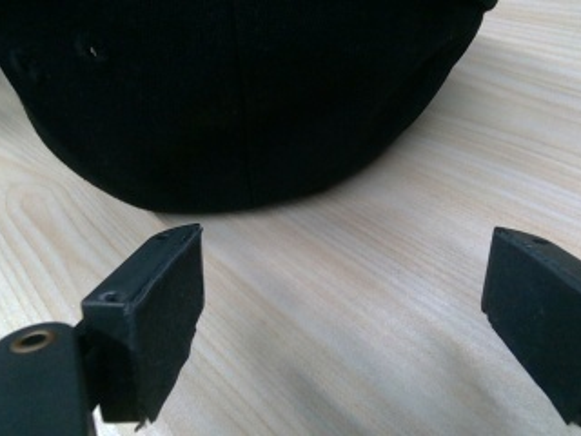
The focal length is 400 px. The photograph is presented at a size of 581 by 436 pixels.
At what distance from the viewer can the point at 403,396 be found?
11.1 cm

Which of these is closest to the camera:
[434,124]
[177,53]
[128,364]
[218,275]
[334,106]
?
[128,364]

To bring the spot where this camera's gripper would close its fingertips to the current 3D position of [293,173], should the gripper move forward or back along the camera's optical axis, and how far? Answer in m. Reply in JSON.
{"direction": "forward", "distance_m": 0.035}

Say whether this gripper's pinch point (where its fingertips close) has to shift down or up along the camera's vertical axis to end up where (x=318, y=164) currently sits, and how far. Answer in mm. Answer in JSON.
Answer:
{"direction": "up", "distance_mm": 26}

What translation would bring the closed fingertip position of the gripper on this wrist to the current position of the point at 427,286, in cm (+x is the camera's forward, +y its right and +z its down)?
(1.8, 3.3, 1.6)

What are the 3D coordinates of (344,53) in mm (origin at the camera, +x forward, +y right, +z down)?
(111, 15, -46)

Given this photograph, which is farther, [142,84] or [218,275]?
[218,275]

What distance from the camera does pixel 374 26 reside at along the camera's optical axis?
0.108m

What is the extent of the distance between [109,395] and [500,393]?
0.326ft

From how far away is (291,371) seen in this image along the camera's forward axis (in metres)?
0.121

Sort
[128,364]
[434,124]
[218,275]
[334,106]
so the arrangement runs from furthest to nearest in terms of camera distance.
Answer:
1. [434,124]
2. [218,275]
3. [334,106]
4. [128,364]

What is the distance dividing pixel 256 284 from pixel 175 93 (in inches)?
2.72

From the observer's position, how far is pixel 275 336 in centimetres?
12.9

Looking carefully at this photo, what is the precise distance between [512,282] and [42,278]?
16.6 cm

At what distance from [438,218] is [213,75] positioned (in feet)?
0.309

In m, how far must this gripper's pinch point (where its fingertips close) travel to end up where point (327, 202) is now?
0.050

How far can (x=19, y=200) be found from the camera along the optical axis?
193mm

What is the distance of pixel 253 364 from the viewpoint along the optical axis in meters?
0.124

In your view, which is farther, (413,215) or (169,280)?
(413,215)

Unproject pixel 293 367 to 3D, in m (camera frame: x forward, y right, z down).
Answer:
(0.121, 0.001, 0.046)

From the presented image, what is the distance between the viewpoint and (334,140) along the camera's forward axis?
13.9 centimetres

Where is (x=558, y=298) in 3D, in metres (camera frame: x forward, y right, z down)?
(0.069, 0.048, 0.015)

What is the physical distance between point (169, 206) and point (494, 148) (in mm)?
137

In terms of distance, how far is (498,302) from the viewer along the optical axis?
0.087 metres

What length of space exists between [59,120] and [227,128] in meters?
0.049

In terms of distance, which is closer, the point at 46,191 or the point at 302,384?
the point at 302,384

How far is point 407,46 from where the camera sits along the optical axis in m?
0.118
